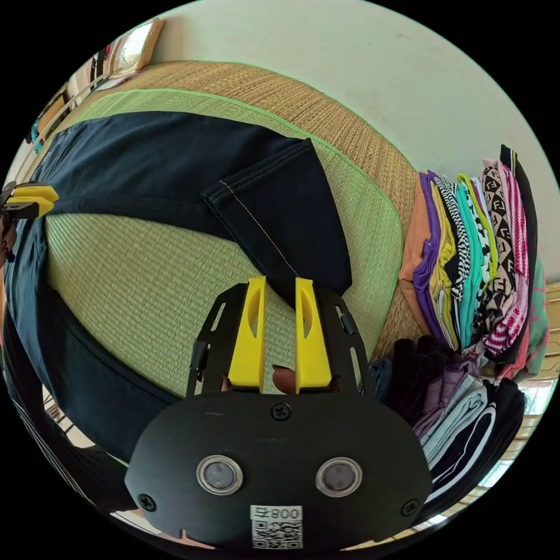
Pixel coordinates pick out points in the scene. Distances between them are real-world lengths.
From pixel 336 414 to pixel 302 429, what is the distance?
0.041 feet

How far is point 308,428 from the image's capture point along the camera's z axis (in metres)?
0.038

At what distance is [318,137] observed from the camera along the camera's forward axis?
11.39 inches

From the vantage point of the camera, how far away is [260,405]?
0.148 ft

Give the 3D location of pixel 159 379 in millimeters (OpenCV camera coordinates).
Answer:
(-170, 137, 171)

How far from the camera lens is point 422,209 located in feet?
0.940

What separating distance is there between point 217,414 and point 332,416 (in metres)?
0.038

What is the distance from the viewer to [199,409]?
0.042m

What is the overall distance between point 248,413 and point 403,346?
0.283m

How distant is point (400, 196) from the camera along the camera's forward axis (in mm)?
339

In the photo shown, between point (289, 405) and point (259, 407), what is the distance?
0.010 metres

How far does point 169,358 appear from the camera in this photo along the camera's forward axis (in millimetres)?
180

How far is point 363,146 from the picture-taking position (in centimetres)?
32.7

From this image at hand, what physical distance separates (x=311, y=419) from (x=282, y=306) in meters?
0.174

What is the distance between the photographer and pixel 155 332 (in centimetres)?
17.9

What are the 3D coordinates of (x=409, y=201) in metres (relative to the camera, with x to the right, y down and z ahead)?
(0.359, -0.221, 0.346)

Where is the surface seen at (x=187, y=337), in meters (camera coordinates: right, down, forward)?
(-0.117, 0.072, 0.182)
